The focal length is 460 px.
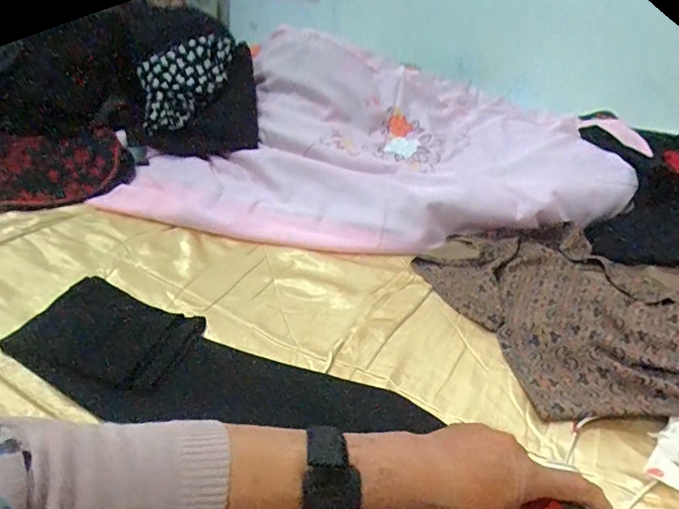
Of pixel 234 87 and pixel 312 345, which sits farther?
pixel 234 87

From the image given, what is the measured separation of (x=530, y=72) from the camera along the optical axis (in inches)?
68.68

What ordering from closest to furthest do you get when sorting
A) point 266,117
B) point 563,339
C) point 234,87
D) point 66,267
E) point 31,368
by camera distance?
point 31,368 < point 563,339 < point 66,267 < point 266,117 < point 234,87

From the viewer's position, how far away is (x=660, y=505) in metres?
0.43

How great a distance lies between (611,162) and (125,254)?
92.8 centimetres

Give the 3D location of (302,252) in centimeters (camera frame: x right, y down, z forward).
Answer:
(-6.2, -0.4, 76.8)

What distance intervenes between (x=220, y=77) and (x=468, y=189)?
0.69 m

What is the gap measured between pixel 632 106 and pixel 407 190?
1309 mm

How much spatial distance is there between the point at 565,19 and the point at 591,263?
132.9cm

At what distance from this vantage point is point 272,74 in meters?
1.11

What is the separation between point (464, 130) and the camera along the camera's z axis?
1139 millimetres

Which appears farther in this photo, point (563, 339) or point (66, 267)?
point (66, 267)

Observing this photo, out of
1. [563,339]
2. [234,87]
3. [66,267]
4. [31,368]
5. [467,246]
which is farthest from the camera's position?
[234,87]

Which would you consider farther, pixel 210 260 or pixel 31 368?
pixel 210 260

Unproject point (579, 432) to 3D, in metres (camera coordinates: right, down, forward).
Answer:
(0.257, 0.191, 0.495)

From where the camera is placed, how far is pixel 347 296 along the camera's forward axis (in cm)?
67.9

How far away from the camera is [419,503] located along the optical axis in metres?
0.30

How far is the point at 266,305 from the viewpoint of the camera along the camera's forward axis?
0.65 m

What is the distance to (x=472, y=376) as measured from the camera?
0.56m

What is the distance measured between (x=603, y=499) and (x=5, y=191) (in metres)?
0.97

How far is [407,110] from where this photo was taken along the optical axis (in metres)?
1.12

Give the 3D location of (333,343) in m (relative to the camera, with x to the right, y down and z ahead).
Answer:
(-0.007, 0.112, 0.580)

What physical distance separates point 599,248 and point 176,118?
0.93m
